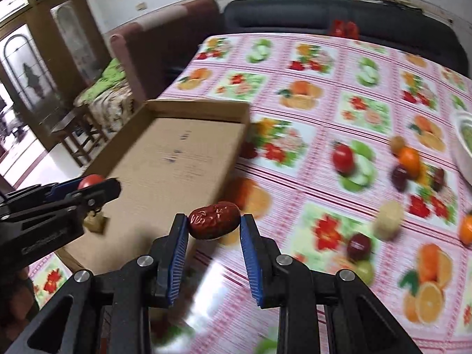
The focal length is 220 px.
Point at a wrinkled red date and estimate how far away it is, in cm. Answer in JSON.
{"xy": [214, 225], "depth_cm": 11.6}
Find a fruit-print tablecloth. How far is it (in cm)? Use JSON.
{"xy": [311, 99], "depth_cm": 32.5}
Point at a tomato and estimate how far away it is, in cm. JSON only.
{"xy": [343, 158], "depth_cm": 21.3}
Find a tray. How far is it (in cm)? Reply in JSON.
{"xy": [172, 162], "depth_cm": 30.1}
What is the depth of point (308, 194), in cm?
22.0
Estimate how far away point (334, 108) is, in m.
0.300
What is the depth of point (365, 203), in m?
0.190
